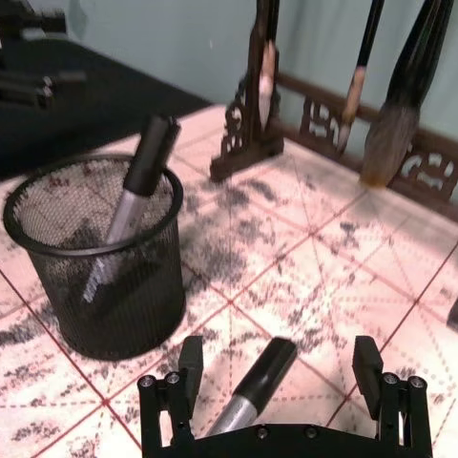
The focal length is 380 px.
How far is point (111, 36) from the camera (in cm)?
62.5
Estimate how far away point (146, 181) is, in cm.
20.6
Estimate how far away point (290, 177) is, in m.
0.396
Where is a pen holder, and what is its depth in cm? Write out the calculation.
Pixel: (58, 215)
Opposite edges: (69, 161), (164, 339)
Size in pixels = sqrt((164 - 69)**2 + (339 - 161)**2) = 202 px
Actual size ~ 12.4 cm
Depth = focal length * actual size / size in pixels = 380 * 12.4 / 202 = 23.3 cm
